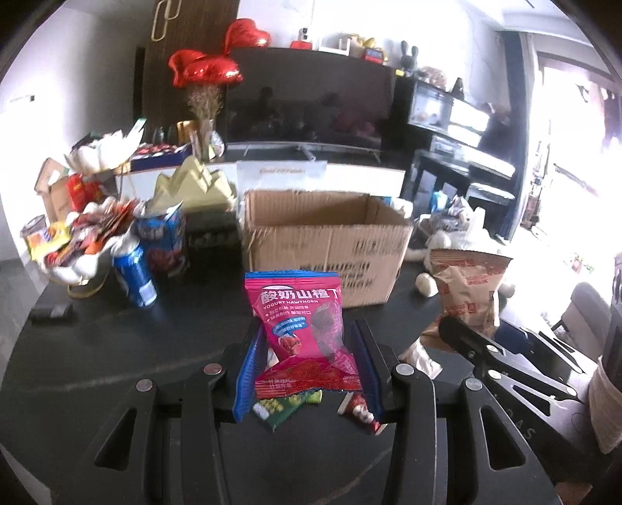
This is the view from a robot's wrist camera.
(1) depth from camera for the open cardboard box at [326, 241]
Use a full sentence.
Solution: The open cardboard box at [326, 241] has a depth from the camera of 29.2 centimetres.
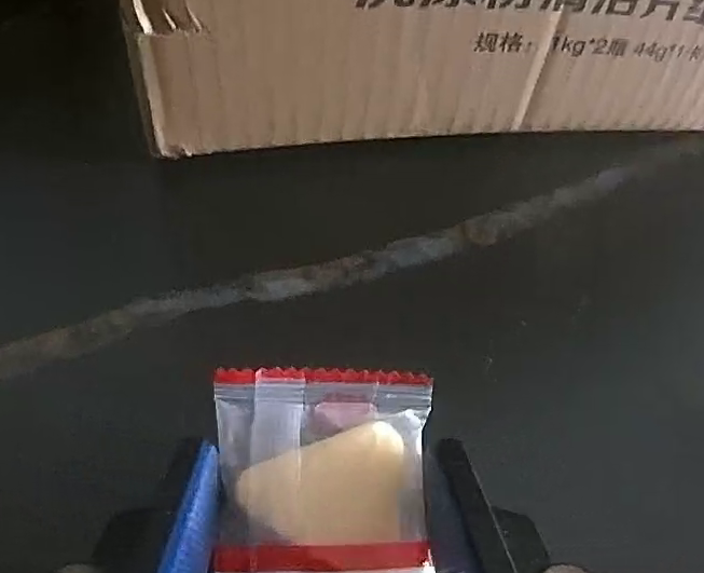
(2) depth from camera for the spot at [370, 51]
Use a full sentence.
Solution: The spot at [370, 51] has a depth from the camera of 15.2 centimetres.
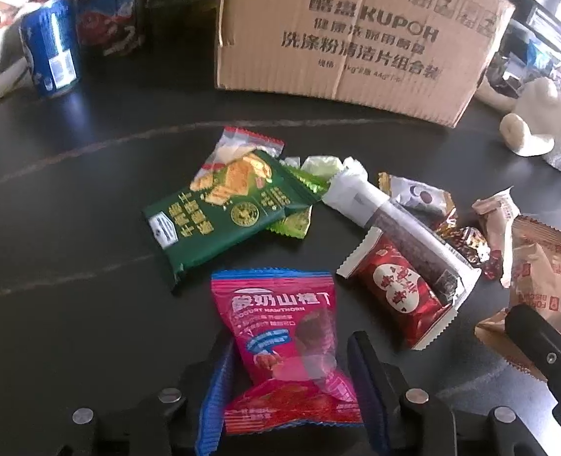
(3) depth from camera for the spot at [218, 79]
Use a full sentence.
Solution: The spot at [218, 79] has a depth from the camera of 23.2 centimetres.
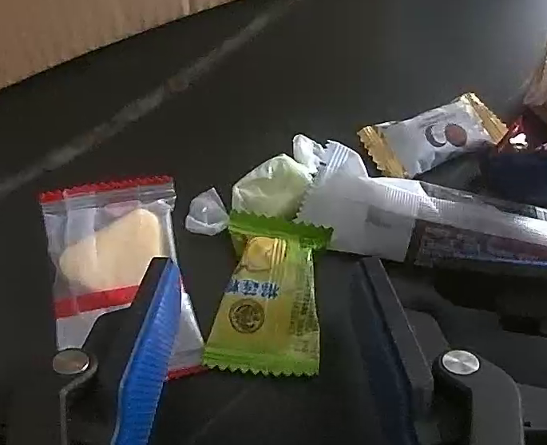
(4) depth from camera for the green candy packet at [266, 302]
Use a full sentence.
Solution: The green candy packet at [266, 302] has a depth from the camera of 13.6 centimetres.
